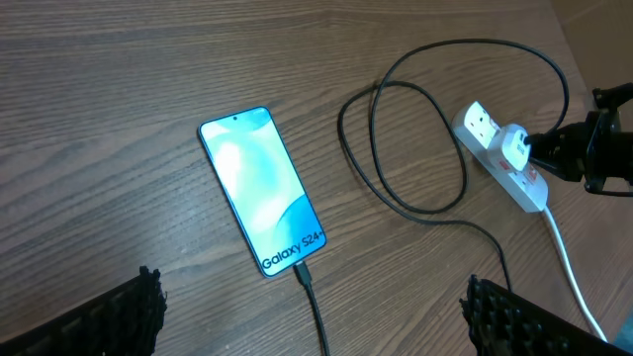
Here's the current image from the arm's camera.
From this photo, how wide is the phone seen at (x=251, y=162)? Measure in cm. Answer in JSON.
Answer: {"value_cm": 7.3}
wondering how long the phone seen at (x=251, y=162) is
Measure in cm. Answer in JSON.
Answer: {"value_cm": 15.6}
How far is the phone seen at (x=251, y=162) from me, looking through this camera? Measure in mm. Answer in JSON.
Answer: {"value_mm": 311}
